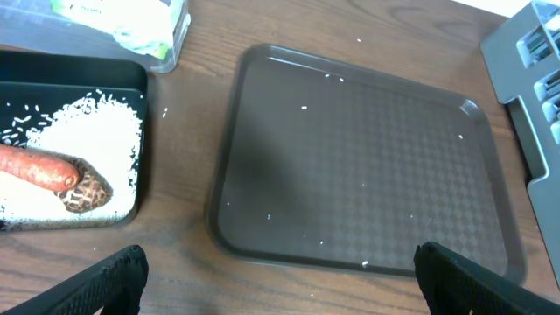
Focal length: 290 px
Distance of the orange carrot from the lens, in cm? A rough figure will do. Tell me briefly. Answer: About 24 centimetres.
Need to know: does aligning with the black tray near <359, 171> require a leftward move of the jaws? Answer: no
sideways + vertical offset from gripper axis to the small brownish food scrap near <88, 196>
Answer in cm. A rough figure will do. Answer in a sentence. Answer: It's 18 centimetres left and 8 centimetres down in the gripper's frame.
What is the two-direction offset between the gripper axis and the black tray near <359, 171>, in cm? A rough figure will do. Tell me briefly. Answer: Shift 10 centimetres right and 11 centimetres down.
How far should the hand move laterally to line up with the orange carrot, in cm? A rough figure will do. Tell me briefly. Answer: Roughly 21 centimetres left for the orange carrot.
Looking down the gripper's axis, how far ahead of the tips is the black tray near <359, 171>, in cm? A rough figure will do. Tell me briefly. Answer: The black tray near <359, 171> is 26 centimetres ahead.
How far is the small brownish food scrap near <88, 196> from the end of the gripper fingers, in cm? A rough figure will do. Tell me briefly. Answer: 25 centimetres, roughly.
